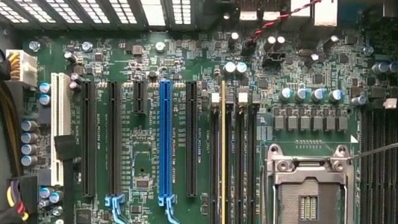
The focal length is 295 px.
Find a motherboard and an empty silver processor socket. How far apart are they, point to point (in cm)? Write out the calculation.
Motherboard: at (142, 162), depth ≈ 23.8 cm
Empty silver processor socket: at (308, 199), depth ≈ 23.9 cm
Difference in the image plane ≈ 13.9 cm
Depth difference = 23.9 - 23.8 = 0.1 cm
Straight-line distance = √(difference in the image plane² + depth difference²) = √(13.9² + 0.1²) = 13.9 cm
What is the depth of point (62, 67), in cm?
23.5
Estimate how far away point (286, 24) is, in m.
0.225
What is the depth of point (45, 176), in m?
0.232
